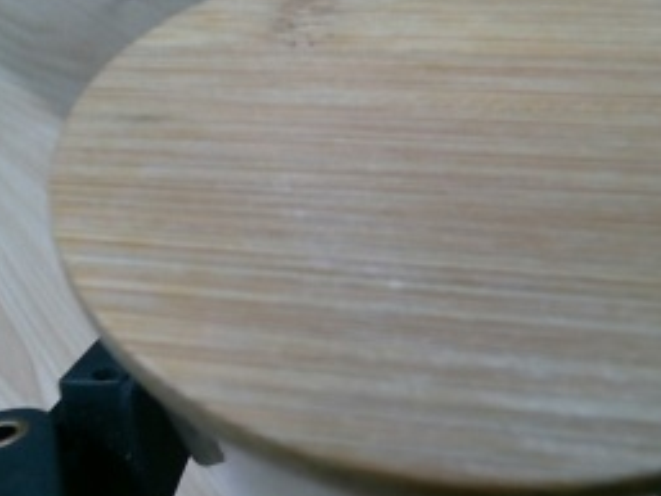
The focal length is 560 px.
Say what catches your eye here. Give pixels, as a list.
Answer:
- flat bamboo lid (469,217)

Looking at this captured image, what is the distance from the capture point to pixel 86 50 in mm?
353

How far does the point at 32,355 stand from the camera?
0.666 ft

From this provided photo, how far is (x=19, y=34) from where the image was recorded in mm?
367

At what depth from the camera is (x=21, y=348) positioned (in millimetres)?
205

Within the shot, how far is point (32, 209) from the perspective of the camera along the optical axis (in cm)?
25.5

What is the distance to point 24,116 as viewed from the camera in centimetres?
30.4

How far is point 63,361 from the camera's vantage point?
7.90 inches
